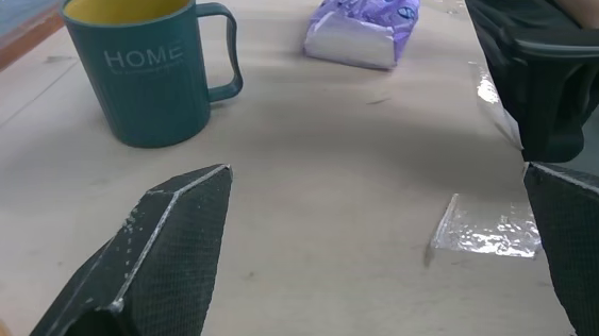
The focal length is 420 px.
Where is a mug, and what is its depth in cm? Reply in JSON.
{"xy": [133, 29], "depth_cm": 23.6}
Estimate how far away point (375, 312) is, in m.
0.20
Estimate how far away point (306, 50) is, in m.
0.40
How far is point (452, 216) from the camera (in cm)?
25.0
